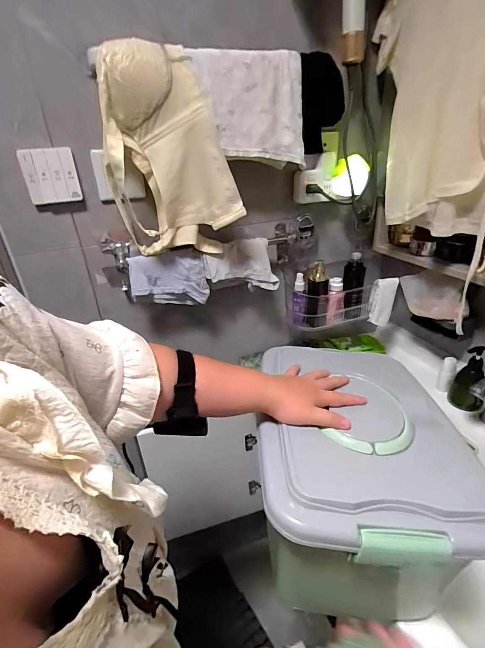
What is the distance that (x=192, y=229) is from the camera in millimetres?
639

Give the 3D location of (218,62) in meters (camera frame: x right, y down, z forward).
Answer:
(-0.038, -0.413, 0.531)

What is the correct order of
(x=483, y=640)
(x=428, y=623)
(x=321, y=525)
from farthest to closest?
(x=483, y=640), (x=428, y=623), (x=321, y=525)

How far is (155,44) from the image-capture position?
0.496 meters

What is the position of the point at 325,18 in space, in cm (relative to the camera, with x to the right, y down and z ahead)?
(15.1, -55.2, 60.8)

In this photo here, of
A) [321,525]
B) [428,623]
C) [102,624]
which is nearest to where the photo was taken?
[102,624]

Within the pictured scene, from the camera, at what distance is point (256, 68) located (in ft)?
1.901

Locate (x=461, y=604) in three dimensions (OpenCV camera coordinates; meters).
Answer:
(0.369, 0.473, 0.566)

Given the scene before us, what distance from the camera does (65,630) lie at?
168 mm

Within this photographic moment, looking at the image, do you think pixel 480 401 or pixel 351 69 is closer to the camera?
pixel 351 69

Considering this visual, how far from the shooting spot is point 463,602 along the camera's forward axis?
56.7 centimetres

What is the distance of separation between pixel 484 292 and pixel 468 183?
337mm

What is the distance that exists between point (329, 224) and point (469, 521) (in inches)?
26.55

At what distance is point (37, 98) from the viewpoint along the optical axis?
532mm

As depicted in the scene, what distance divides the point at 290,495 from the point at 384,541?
0.305ft

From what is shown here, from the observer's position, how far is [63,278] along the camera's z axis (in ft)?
2.216

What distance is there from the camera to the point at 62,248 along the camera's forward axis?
0.654 meters

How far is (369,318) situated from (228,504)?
706mm

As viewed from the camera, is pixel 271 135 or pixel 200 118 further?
pixel 271 135

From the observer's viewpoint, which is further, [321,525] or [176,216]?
[176,216]

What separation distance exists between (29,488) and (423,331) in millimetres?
938

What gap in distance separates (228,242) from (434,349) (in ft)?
1.964

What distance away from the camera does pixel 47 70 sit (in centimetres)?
51.7
